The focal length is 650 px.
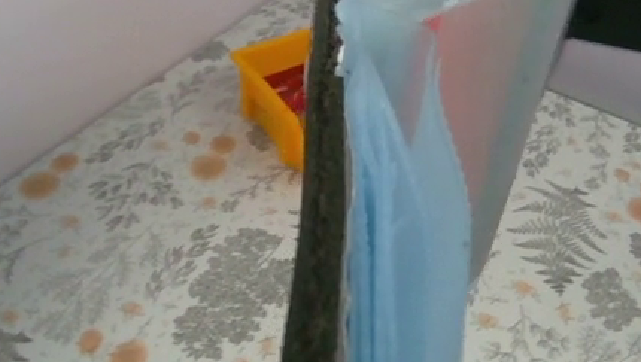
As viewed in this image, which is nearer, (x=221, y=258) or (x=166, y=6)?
(x=221, y=258)

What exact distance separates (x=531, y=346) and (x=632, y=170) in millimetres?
294

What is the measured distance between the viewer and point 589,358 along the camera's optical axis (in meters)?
0.58

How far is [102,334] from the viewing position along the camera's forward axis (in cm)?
57.2

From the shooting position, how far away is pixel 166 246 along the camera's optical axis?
642 mm

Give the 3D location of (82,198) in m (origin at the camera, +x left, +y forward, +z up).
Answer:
(0.250, 0.681, -0.019)

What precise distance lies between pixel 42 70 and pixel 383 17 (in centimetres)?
66.2

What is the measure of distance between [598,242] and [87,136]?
579mm

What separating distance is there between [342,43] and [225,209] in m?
0.61

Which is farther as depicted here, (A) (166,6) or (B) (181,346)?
(A) (166,6)

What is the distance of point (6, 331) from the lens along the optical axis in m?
0.57

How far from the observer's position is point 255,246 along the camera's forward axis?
0.65m

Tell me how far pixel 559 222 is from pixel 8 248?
56.6 centimetres

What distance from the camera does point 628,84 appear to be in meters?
0.86

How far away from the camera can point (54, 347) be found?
1.839 ft

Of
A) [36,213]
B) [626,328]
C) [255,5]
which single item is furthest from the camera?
[255,5]

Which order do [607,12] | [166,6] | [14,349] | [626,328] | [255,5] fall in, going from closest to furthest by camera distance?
1. [607,12]
2. [14,349]
3. [626,328]
4. [166,6]
5. [255,5]

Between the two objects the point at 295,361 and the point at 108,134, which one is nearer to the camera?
the point at 295,361

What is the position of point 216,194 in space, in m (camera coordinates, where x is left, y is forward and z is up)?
(0.111, 0.695, -0.014)

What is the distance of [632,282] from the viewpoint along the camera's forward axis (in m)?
0.64

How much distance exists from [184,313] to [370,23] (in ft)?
1.76

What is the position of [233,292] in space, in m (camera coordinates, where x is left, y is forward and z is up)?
(0.081, 0.608, -0.105)

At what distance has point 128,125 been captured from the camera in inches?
30.10
